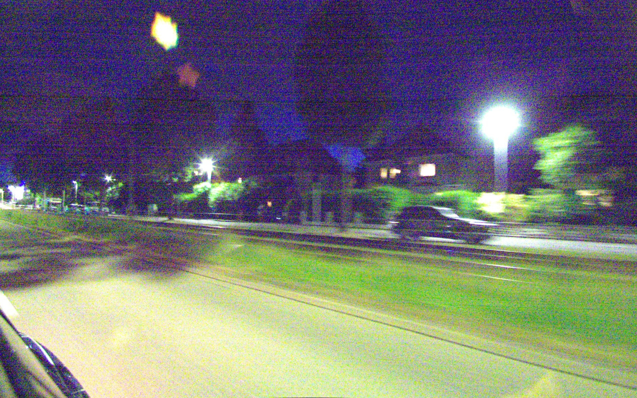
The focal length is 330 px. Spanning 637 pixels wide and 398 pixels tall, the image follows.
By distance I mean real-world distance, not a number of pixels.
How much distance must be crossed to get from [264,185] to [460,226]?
28.4 metres

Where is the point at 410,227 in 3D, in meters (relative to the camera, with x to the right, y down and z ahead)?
(4.21, 1.24, 14.30)

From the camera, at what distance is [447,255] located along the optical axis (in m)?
10.2

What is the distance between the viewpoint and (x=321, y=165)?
44.8m

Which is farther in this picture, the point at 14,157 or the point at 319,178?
the point at 14,157

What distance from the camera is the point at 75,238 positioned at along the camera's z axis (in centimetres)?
1410

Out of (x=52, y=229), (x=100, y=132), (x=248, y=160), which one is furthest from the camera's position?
(x=248, y=160)

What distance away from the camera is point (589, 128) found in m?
16.8

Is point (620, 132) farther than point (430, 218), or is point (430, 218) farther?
point (620, 132)

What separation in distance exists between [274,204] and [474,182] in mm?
21234

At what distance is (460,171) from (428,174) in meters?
3.28

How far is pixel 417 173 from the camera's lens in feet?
106

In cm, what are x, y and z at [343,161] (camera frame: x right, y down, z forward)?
(164, -191, 1799)

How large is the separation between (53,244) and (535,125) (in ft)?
84.4

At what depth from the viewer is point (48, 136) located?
187ft

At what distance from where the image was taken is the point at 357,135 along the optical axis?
661 inches

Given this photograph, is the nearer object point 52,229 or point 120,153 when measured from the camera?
point 52,229

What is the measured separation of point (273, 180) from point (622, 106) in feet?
101

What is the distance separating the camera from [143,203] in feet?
187

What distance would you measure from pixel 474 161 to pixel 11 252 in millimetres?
32843

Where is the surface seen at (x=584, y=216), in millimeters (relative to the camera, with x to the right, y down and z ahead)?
(13269, 878, 16199)

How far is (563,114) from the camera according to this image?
1786 cm

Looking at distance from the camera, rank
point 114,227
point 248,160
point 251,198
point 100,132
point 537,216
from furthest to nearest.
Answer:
1. point 248,160
2. point 100,132
3. point 251,198
4. point 537,216
5. point 114,227
